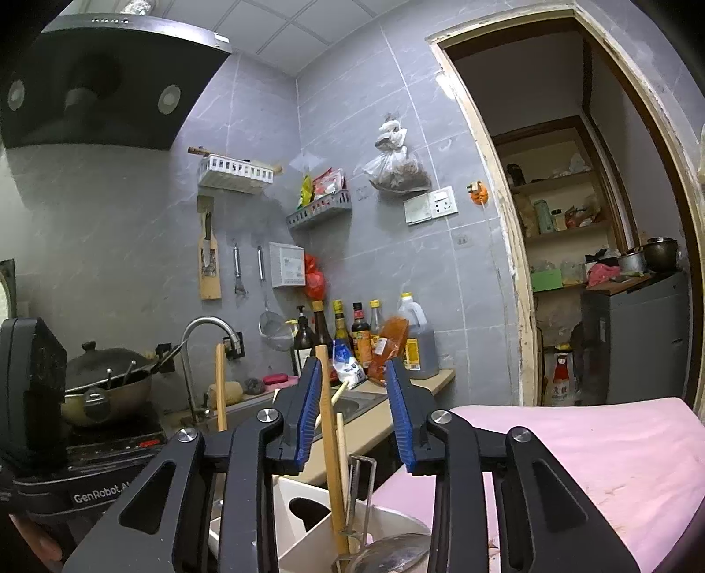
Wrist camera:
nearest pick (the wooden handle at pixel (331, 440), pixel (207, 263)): The wooden handle at pixel (331, 440).
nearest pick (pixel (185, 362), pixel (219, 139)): Pixel (185, 362).
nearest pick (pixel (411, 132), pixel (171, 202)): Pixel (171, 202).
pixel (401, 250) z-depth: 852 mm.
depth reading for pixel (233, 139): 868 mm.
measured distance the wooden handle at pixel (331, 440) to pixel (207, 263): 767 mm.
